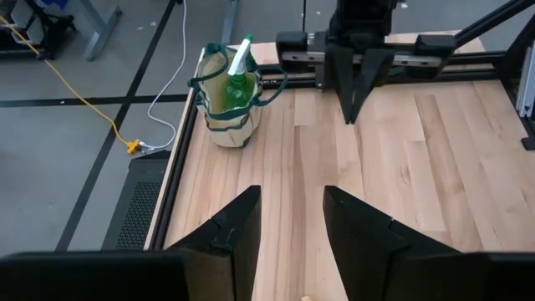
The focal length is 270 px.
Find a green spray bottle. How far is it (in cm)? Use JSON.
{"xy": [238, 86], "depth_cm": 58.0}
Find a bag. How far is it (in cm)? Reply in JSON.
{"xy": [232, 124], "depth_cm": 52.0}
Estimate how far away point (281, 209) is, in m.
0.532
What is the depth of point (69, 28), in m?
2.599
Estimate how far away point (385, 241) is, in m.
0.062
